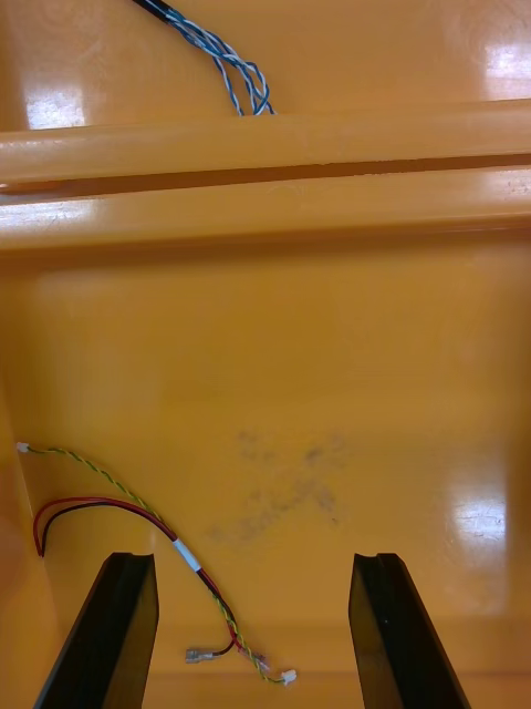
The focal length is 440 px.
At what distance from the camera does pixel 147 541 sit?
0.25 m

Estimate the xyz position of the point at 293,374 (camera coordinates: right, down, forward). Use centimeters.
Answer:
(1.9, 1.0, 22.0)

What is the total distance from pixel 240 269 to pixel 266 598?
0.19 m

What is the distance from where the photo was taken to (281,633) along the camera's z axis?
0.26 meters

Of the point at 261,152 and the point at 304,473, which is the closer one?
the point at 261,152

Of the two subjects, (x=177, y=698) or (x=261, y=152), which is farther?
(x=177, y=698)

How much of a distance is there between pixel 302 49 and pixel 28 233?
0.13 meters

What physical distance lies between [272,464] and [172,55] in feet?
0.65

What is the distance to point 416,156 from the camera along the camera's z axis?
0.435 feet

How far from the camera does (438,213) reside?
136 mm

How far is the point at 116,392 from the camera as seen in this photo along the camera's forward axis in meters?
0.23

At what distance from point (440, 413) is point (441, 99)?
145mm

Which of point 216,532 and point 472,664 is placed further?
point 472,664

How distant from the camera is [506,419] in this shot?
0.730 ft

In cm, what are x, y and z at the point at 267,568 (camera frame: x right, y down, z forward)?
(0.6, 12.4, 25.2)

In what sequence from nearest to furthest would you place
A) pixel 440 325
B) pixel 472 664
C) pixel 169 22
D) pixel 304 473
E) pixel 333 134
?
pixel 333 134, pixel 169 22, pixel 440 325, pixel 304 473, pixel 472 664

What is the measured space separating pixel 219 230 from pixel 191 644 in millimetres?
256

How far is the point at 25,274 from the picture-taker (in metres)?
0.21

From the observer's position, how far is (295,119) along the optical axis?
0.13 m

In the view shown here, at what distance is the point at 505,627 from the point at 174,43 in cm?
35.5

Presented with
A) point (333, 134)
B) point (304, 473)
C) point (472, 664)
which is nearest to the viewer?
point (333, 134)

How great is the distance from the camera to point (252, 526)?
0.24m

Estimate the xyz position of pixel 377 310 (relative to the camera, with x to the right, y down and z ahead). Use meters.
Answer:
(0.058, -0.021, 0.210)
